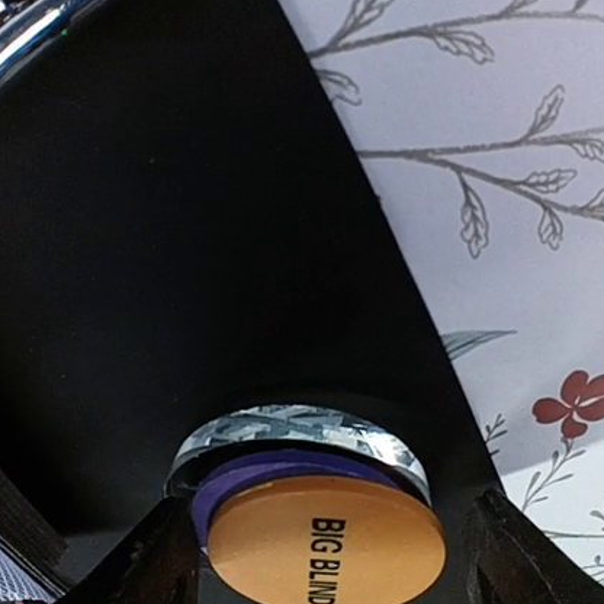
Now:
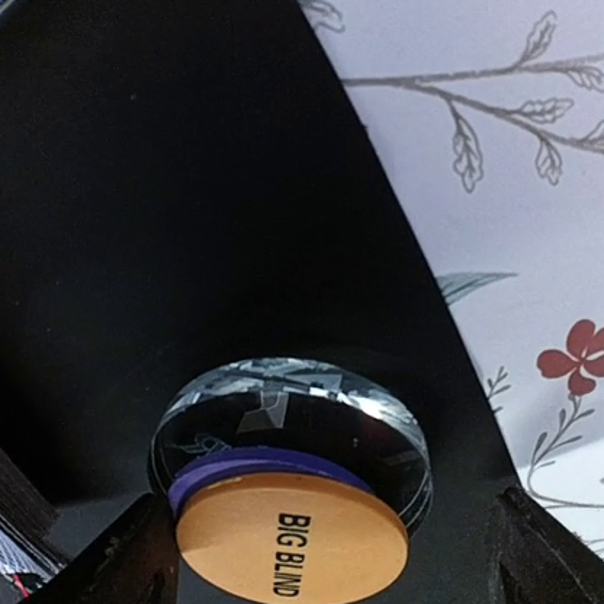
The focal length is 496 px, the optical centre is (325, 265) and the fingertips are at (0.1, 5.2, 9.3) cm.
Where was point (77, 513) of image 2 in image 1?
[87, 543]
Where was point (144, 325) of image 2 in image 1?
[156, 375]
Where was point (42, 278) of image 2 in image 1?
[56, 327]
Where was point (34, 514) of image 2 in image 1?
[44, 546]
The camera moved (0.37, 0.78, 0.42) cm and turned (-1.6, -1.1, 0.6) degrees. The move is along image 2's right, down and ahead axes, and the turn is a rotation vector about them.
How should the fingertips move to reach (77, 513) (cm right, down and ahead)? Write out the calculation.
Match in image 1: (87, 543)
Lens distortion: too large to triangulate
Depth by eye ≈ 11.6 cm
Right of the camera ≈ -7.0 cm
Down from the camera ≈ 7.0 cm
Offset = (right, down, depth) − fingertips = (-7.0, 7.0, 11.6) − (0.1, 5.2, 9.3) = (-7.1, 1.8, 2.3) cm
Would the fingertips close on that exact spot? no
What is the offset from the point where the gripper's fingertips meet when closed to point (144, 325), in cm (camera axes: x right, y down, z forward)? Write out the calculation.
Match in image 1: (156, 375)
Lens distortion: small
With the camera's turn undone = (156, 375) rotated by (1.6, 1.1, -0.6) degrees = (169, 362)
Parallax in y = 362 − 325 = 37 px
Pixels from centre = 362 − 265 = 97 px
Depth = (focal length × move down − pixels from centre × move ahead) / parallax = (496 × 0.78 − 97 × 0.42) / 37 = (386.88 − 40.74) / 37 = 346.14 / 37 = 9.4 cm
Right of the camera ≈ -3.6 cm
Down from the camera ≈ 1.2 cm
Offset = (right, down, depth) − fingertips = (-3.6, 1.2, 9.4) − (0.1, 5.2, 9.3) = (-3.7, -4.0, 0.1) cm
Would the fingertips close on that exact spot? no
